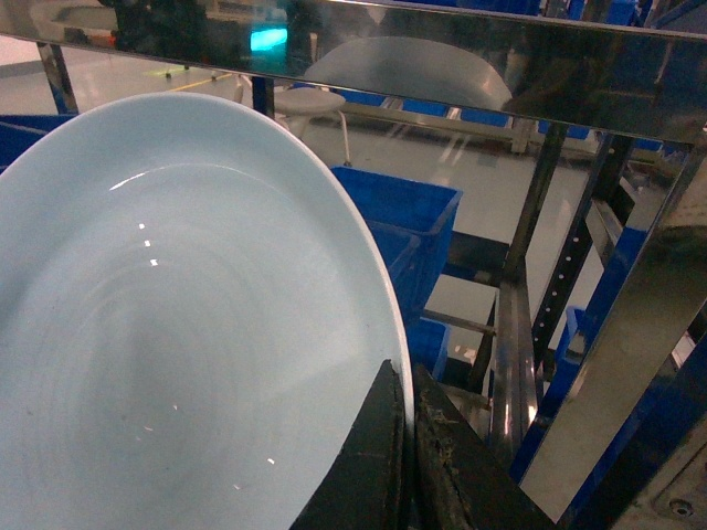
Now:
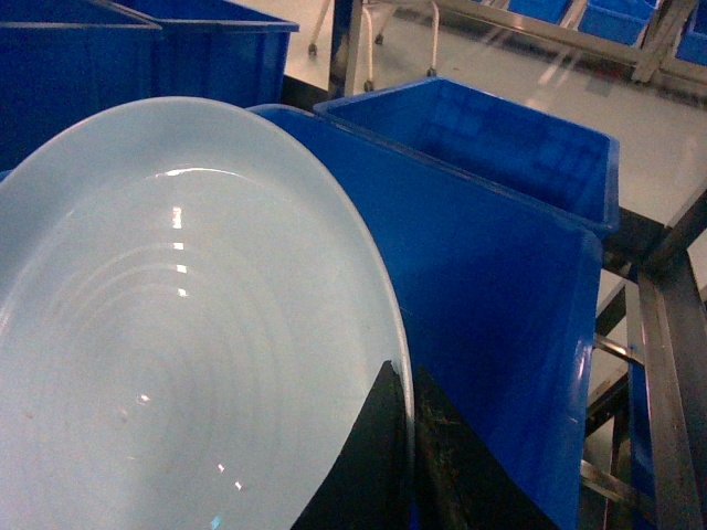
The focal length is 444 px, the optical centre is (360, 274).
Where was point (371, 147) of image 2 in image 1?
hidden
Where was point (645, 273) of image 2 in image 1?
[506, 280]
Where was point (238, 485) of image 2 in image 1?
moved
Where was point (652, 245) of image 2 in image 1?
[504, 259]
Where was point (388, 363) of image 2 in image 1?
on the gripper
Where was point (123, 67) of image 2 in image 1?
hidden
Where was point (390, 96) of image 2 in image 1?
hidden
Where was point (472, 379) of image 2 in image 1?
hidden
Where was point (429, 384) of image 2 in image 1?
on the gripper
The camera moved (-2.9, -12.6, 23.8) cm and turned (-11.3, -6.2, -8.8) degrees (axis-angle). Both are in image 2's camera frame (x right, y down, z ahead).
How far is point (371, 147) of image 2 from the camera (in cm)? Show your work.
Match in image 1: hidden, so can't triangulate
Depth ~ 43.2 cm
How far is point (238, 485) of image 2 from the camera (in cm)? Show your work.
Match in image 1: it moved, so can't triangulate
Depth ~ 10.9 cm
